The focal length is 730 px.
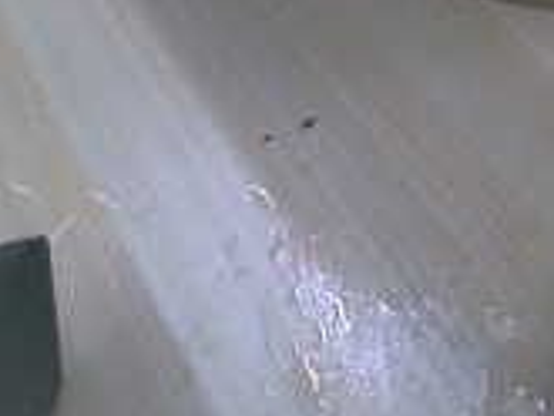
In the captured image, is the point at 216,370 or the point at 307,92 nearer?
the point at 216,370

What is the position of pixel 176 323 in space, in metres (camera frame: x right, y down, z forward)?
(-0.015, 0.017, 0.107)

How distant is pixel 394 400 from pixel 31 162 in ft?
0.229

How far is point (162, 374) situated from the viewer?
103 mm

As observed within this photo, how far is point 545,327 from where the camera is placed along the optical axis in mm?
106

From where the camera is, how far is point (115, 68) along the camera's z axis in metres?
0.132

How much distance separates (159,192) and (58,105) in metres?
0.026

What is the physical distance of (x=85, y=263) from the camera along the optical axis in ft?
0.368

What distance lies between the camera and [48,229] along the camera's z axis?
4.54 inches

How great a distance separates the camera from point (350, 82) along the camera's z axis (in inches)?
5.12

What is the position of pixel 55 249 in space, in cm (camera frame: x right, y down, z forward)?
(-3.5, 0.7, 11.4)

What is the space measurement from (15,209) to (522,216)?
8.1 cm

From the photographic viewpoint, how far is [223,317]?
0.352ft

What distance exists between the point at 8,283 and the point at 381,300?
2.15 inches

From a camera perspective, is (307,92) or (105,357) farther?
(307,92)

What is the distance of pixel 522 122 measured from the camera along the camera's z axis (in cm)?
12.5

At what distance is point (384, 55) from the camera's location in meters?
0.133

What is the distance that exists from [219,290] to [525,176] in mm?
53

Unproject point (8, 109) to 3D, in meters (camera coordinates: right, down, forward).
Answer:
(-0.047, -0.017, 0.127)

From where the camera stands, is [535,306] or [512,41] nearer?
[535,306]
